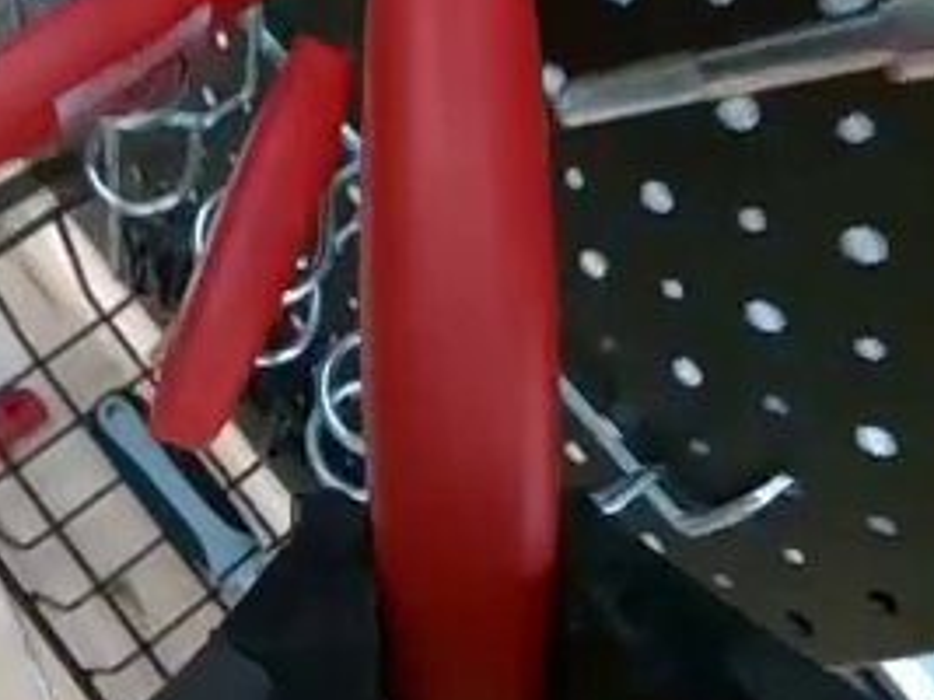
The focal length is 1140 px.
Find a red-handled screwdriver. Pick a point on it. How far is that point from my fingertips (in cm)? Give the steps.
Where the fingertips would meet: at (448, 536), depth ≈ 10.9 cm
Red-handled screwdriver: at (456, 236), depth ≈ 8.8 cm
Forward = object depth - fingertip depth = 8.8 - 10.9 = -2.1 cm
Right of the fingertips ≈ -0.1 cm
Down from the fingertips ≈ -2.7 cm
Straight-line distance = √(forward² + right² + down²) = √((-2.1)² + (-0.1)² + (-2.7)²) = 3.4 cm
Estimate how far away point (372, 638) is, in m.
0.076
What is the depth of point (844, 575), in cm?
19.5
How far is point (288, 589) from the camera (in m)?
0.082
